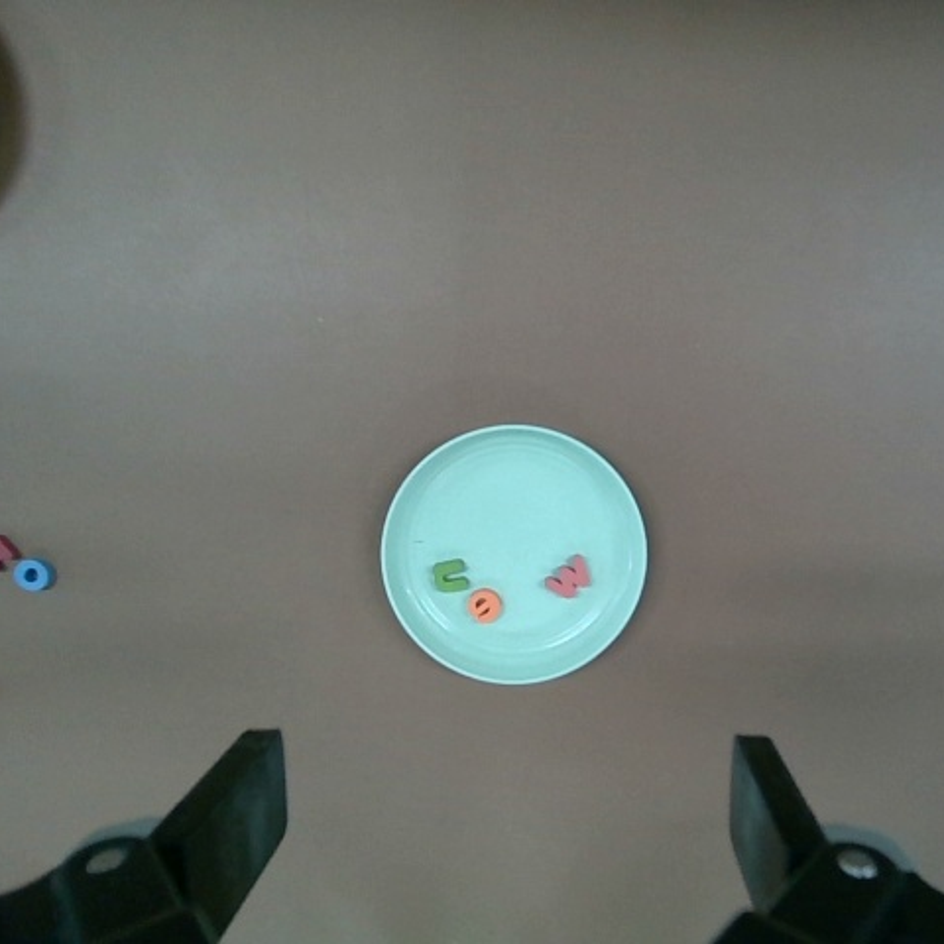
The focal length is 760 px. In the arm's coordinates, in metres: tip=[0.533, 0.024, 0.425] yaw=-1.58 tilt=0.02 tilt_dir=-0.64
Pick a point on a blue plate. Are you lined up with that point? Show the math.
Blue plate: at (510, 500)
Spot straight below the gripper: (540, 497)
Error right in the image: about -0.023 m
Error up in the image: about -0.002 m
Image right, in the arm's axes = (cos(yaw), sin(yaw)) = (cos(-1.58), sin(-1.58)) = (-0.009, -1.000)
Image up, in the arm's axes = (-sin(yaw), cos(yaw)) = (1.000, -0.009)
Move = error right * image right + error up * image up = -0.023 * (-0.009, -1.000) + (-0.002) * (1.000, -0.009) = (-0.002, 0.023) m
Target = tip + move = (0.533, 0.024) + (-0.002, 0.023) = (0.531, 0.047) m
Length of the move = sqrt((-0.002)^2 + 0.023^2) = 0.023 m
Lined up (within 0.02 m)? 0.023 >= 0.02, so no
